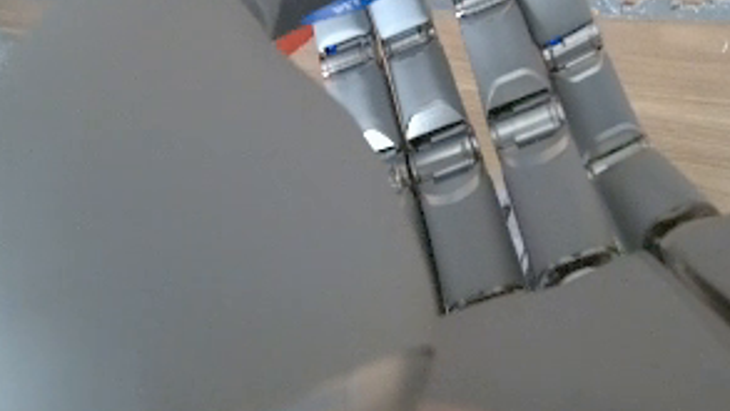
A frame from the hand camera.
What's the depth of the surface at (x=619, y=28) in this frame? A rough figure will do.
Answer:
11 in
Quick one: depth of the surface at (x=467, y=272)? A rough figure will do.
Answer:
5 in
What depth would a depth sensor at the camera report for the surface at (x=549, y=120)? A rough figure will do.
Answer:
4 in
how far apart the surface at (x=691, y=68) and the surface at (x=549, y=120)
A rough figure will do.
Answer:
9 in
